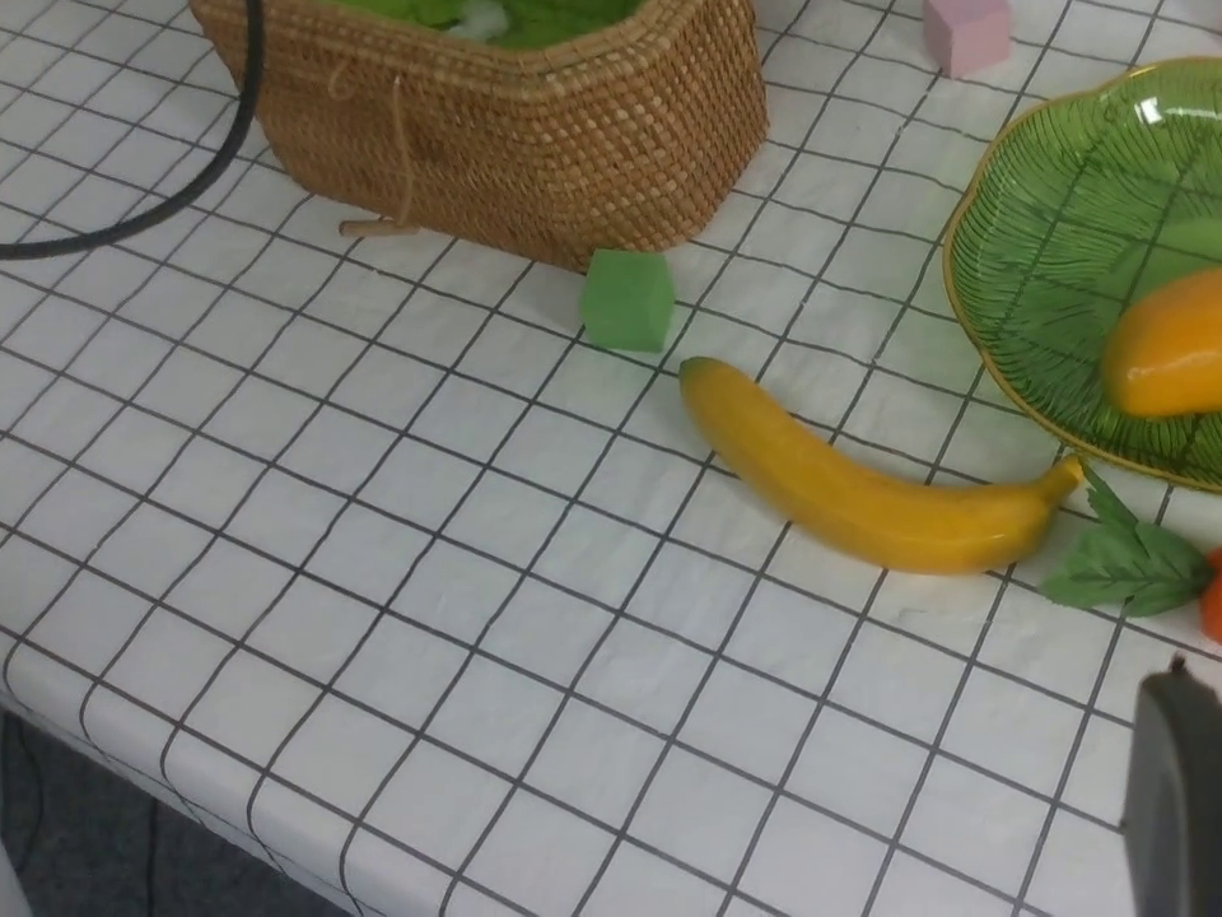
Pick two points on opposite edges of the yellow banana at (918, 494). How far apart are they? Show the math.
Real size ≈ 15.4 cm
Edge pixels: (704, 437), (1045, 529)
Size in pixels = sqrt((1045 - 704)^2 + (529 - 437)^2) = 353 px
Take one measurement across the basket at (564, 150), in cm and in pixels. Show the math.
Real size ≈ 26.5 cm
Edge pixels: (265, 135), (764, 135)
Size in pixels = 764 - 265 = 499 px
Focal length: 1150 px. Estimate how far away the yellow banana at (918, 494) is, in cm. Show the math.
Depth = focal length * real size / size in pixels = 1150 * 15.4 / 353 = 50.2 cm
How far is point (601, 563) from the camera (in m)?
0.51
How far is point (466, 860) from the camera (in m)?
0.44
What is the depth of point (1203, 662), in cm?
45.6
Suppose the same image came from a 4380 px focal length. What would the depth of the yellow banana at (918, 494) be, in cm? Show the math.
Depth = focal length * real size / size in pixels = 4380 * 15.4 / 353 = 191.1 cm
